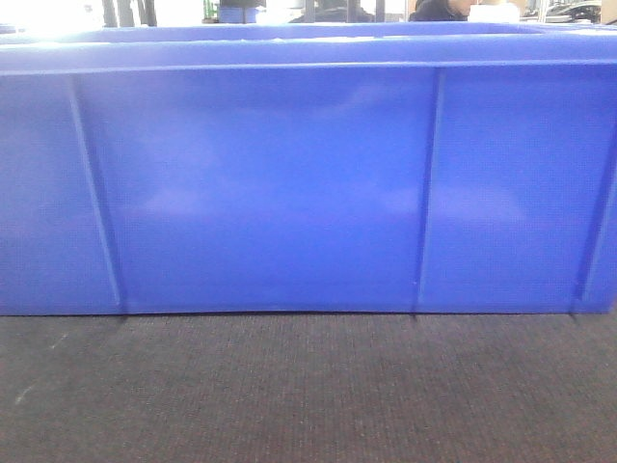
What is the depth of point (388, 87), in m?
0.254
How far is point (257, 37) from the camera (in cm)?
55.0
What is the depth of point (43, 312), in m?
0.321
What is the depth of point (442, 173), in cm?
27.4
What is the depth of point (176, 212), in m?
0.283
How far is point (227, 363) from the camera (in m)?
0.278
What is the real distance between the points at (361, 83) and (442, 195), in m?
0.082
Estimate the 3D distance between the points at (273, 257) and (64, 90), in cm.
15.0
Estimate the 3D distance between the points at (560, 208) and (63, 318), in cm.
32.5
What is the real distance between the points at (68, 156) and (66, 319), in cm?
11.4
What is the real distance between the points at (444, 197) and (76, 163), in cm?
21.7
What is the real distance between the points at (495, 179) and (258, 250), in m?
0.147
